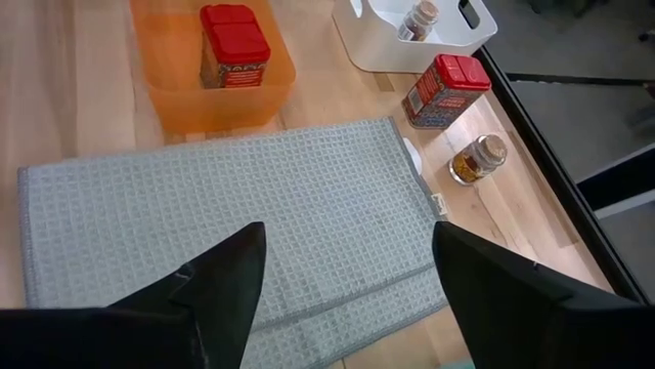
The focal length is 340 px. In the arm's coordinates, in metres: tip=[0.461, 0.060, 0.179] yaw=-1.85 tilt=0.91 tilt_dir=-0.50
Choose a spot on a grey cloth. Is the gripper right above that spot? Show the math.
Grey cloth: at (226, 214)
Going straight down, the gripper lands at: (276, 316)
Offset right in the image ≈ -0.050 m
Offset up in the image ≈ 0.080 m
Image right, in the arm's axes = (cos(yaw), sin(yaw)) = (cos(-1.85), sin(-1.85)) = (-0.276, -0.961)
Image up, in the arm's axes = (-sin(yaw), cos(yaw)) = (0.961, -0.276)
Move = offset right * image right + offset up * image up = -0.050 * (-0.276, -0.961) + 0.080 * (0.961, -0.276) = (0.091, 0.026) m
Goal = tip + move = (0.461, 0.060) + (0.091, 0.026) = (0.552, 0.086) m
Distance to move = sqrt(0.091^2 + 0.026^2) = 0.095 m
Lined up (within 0.02 m)? 0.095 >= 0.02, so no
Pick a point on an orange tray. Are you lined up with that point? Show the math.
Orange tray: at (175, 92)
Going straight down, the gripper lands at: (276, 316)
Offset right in the image ≈ -0.101 m
Offset up in the image ≈ 0.151 m
Image right, in the arm's axes = (cos(yaw), sin(yaw)) = (cos(-1.85), sin(-1.85)) = (-0.276, -0.961)
Image up, in the arm's axes = (-sin(yaw), cos(yaw)) = (0.961, -0.276)
Move = offset right * image right + offset up * image up = -0.101 * (-0.276, -0.961) + 0.151 * (0.961, -0.276) = (0.173, 0.055) m
Goal = tip + move = (0.461, 0.060) + (0.173, 0.055) = (0.634, 0.115) m
Distance to move = sqrt(0.173^2 + 0.055^2) = 0.182 m
Lined up (within 0.02 m)? 0.182 >= 0.02, so no
